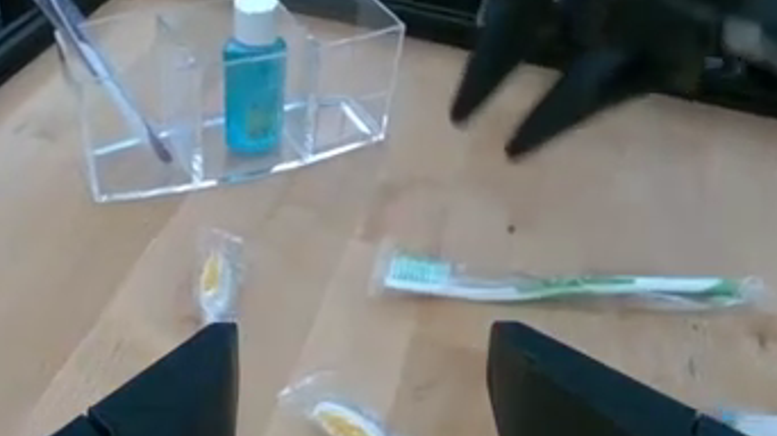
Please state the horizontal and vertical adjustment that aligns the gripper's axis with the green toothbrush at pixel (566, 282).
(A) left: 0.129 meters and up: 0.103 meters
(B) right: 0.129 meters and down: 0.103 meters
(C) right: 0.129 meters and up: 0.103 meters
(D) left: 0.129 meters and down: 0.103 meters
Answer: B
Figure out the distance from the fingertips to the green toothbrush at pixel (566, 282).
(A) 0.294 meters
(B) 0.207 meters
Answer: A
